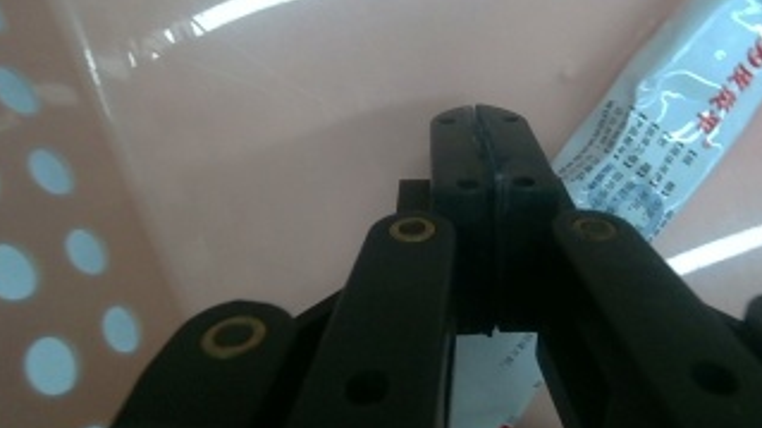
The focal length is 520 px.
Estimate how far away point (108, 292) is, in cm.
9.4
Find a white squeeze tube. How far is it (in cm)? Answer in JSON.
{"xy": [641, 154], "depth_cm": 10.0}
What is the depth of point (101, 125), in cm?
10.8
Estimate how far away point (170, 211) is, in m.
0.112
